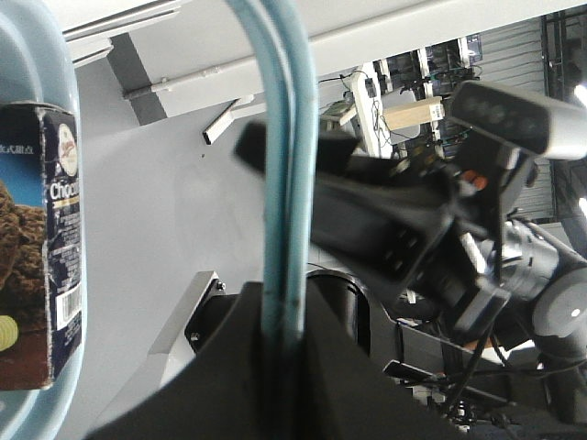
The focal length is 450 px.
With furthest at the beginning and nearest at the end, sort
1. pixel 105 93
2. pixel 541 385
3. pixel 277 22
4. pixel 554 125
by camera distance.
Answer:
pixel 105 93
pixel 541 385
pixel 554 125
pixel 277 22

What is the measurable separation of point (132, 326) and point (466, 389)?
4.038ft

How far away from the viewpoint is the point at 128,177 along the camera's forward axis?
60.90 inches

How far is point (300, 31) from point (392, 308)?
18.2 cm

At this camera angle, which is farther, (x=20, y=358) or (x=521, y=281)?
(x=521, y=281)

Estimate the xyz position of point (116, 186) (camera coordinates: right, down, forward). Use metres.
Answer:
(-0.546, -0.051, 1.485)

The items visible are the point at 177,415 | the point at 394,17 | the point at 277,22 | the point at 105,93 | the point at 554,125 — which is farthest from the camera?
the point at 105,93

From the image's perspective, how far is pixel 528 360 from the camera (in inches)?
17.14

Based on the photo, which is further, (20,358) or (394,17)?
(394,17)

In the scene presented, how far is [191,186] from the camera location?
1.914m

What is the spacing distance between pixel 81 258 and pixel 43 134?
7.0 cm

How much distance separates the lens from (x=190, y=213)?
6.148ft

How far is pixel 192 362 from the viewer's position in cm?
8.0

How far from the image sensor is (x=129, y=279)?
1477mm

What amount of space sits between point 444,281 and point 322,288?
149 mm

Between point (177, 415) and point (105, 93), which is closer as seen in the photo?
point (177, 415)

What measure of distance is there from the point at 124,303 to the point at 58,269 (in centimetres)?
130.3

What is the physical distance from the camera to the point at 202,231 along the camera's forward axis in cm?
195.1

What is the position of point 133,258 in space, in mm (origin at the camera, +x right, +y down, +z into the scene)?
(-499, 189, 1506)

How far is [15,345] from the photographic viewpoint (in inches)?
8.67

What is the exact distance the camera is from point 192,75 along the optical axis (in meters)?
1.521

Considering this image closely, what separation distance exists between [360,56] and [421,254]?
4.038 feet

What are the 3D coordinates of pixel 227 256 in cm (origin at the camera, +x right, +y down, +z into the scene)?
(-26.4, 25.7, 213.6)
